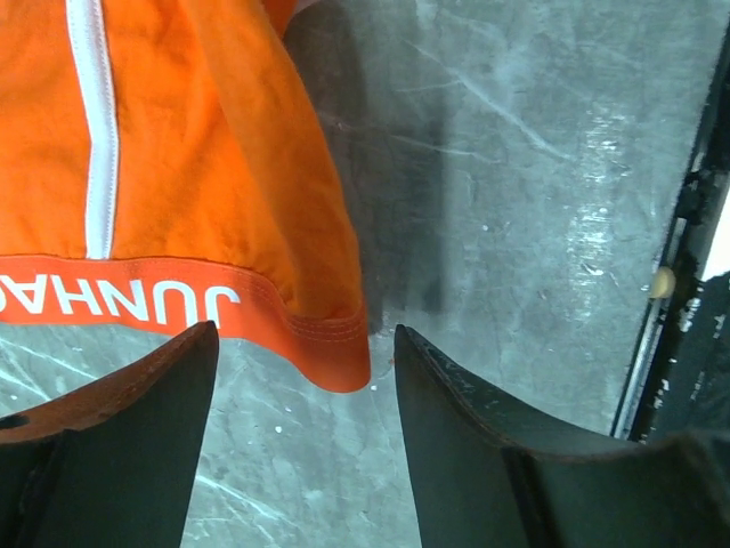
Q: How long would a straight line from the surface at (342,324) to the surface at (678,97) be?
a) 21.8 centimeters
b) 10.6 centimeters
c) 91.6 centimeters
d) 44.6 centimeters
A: b
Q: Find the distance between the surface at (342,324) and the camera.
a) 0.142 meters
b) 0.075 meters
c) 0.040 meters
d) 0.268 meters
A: a
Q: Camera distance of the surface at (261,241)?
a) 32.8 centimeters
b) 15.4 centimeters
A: b
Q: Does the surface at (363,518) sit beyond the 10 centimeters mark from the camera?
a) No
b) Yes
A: b
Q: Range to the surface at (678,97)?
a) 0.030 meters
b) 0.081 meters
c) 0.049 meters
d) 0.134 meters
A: d
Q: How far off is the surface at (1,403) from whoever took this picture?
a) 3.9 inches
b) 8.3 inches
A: b
